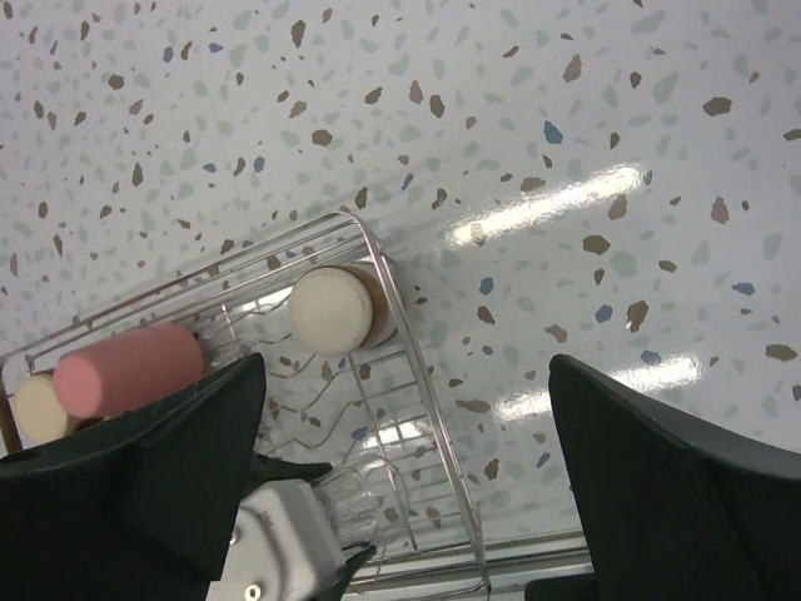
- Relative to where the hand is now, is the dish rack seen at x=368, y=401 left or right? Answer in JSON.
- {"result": "left"}
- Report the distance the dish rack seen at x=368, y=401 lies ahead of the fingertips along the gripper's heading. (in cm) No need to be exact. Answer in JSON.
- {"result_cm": 15}
